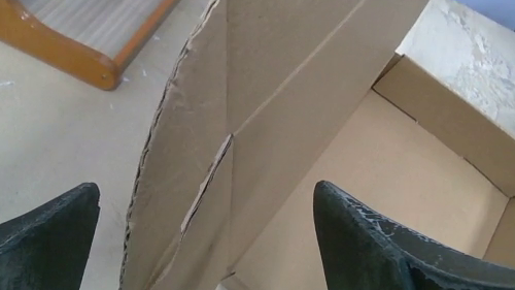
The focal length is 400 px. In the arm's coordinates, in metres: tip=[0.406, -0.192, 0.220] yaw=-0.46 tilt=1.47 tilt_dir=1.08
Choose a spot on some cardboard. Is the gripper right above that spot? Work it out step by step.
Cardboard: at (265, 109)
Going straight down, the gripper lands at: (205, 193)
Error right in the picture ≈ 0.015 m
Error up in the picture ≈ 0.019 m
Picture right, in the arm's axes = (cos(yaw), sin(yaw)) = (cos(-0.46), sin(-0.46)) = (0.896, -0.444)
Picture up, in the arm's axes = (-sin(yaw), cos(yaw)) = (0.444, 0.896)
Move = error right * picture right + error up * picture up = 0.015 * (0.896, -0.444) + 0.019 * (0.444, 0.896) = (0.022, 0.010) m
New position = tip + move = (0.406, -0.192) + (0.022, 0.010) = (0.428, -0.182) m
Length of the move = sqrt(0.022^2 + 0.010^2) = 0.024 m
Lined up (within 0.02 m)? 0.024 >= 0.02, so no
